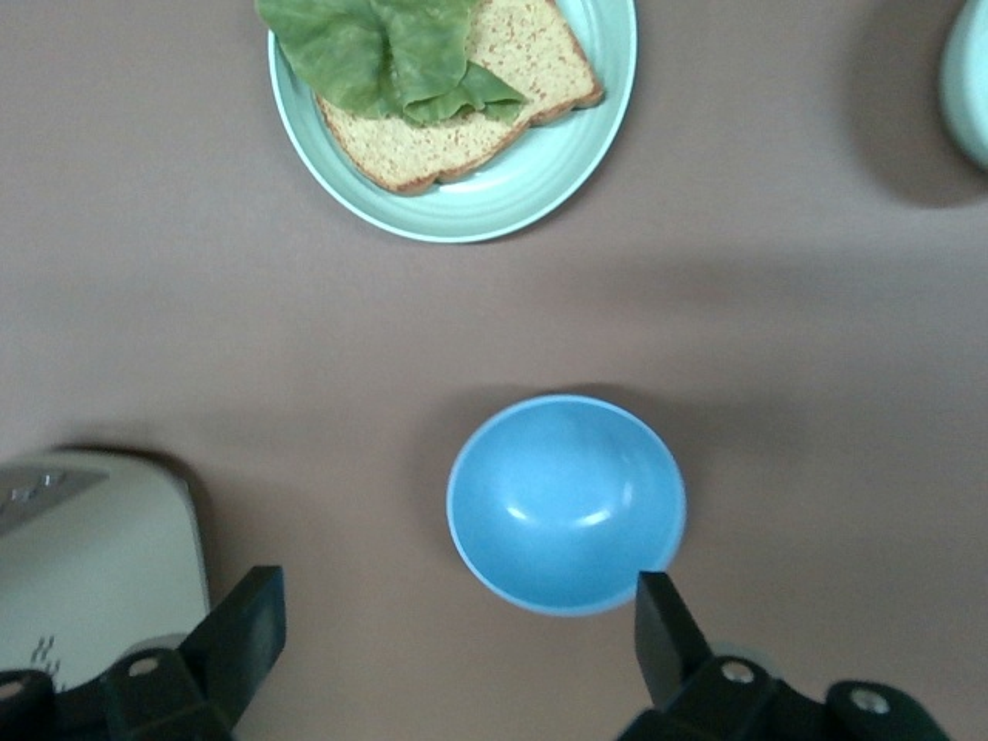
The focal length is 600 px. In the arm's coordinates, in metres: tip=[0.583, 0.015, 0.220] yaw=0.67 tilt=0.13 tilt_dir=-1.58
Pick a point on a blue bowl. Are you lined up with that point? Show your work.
Blue bowl: pixel (567, 497)
Spot straight below the gripper: (507, 423)
Offset right in the image ≈ 0.035 m
Offset up in the image ≈ -0.057 m
Image right, in the arm's axes = (cos(yaw), sin(yaw)) = (cos(0.67), sin(0.67)) = (0.784, 0.621)
Image up, in the arm's axes = (-sin(yaw), cos(yaw)) = (-0.621, 0.784)
Move = offset right * image right + offset up * image up = 0.035 * (0.784, 0.621) + (-0.057) * (-0.621, 0.784) = (0.063, -0.023) m
Target = tip + move = (0.583, 0.015) + (0.063, -0.023) = (0.646, -0.008) m
Length of the move = sqrt(0.063^2 + (-0.023)^2) = 0.067 m
Lined up (within 0.02 m)? 0.067 >= 0.02, so no
